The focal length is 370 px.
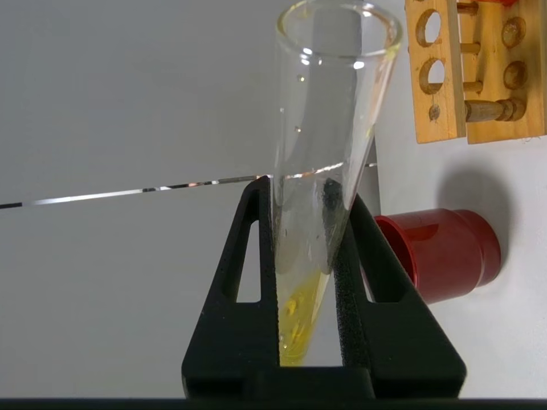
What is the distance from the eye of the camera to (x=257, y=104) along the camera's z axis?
1.369 ft

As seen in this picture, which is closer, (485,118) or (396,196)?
(485,118)

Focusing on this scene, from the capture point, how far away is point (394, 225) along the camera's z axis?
0.29 metres

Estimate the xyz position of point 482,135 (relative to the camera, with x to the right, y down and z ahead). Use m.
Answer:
(0.165, -0.055, 0.290)

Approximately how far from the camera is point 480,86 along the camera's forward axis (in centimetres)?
28.5

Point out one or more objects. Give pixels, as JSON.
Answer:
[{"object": "tube", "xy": [327, 113]}]

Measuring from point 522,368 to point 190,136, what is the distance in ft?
1.22

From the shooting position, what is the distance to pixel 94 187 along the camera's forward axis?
371 mm

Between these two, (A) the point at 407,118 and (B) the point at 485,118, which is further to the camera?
(A) the point at 407,118

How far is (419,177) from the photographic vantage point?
39.0 cm

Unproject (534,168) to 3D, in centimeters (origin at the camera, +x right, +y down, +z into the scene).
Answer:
(19.1, -2.7, 27.0)

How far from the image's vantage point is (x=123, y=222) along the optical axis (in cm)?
38.3

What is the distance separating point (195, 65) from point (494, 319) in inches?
14.95

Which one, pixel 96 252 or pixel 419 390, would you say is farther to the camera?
pixel 96 252

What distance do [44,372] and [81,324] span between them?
5.9 cm

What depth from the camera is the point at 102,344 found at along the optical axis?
38.7 cm

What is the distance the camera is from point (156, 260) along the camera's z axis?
0.40m

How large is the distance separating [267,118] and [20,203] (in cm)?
26.9
